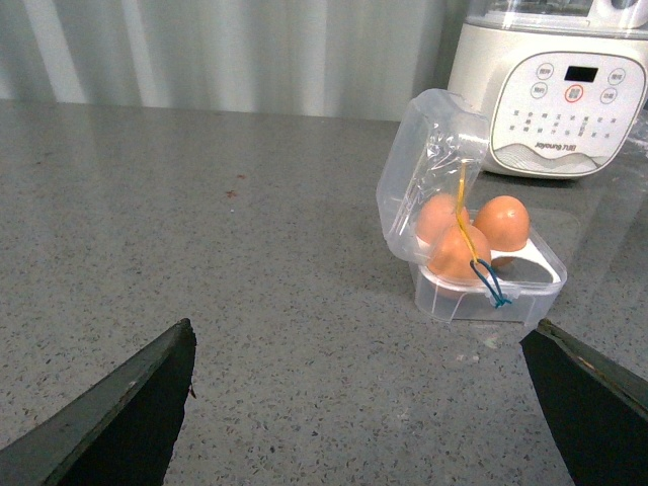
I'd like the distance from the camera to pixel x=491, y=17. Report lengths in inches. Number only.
18.7
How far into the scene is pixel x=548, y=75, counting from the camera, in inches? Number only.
16.7
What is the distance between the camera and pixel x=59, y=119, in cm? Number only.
65.3
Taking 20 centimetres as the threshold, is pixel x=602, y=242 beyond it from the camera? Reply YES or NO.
YES
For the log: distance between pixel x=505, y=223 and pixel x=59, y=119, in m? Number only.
0.696
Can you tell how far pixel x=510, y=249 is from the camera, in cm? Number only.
29.5
